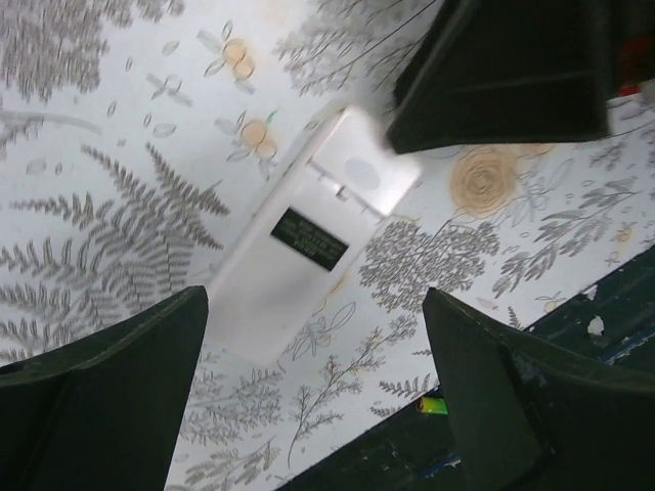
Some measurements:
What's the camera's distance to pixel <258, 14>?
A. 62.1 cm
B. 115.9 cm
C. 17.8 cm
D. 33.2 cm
C.
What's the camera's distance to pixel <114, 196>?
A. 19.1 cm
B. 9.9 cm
A.
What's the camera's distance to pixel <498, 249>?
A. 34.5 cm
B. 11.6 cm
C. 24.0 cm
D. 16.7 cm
C.
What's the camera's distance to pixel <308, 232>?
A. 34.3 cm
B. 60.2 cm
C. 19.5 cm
C.
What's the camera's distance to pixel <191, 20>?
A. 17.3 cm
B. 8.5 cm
A.
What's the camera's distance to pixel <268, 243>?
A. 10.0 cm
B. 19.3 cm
B.
